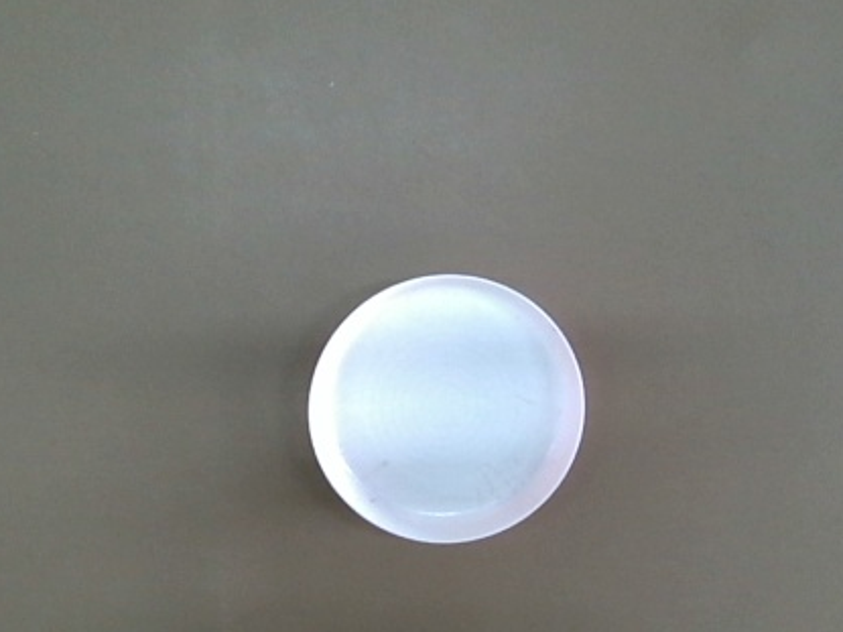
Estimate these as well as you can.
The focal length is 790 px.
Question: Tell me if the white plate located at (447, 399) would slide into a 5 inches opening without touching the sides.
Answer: No

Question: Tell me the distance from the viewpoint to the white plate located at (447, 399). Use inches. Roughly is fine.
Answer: 21

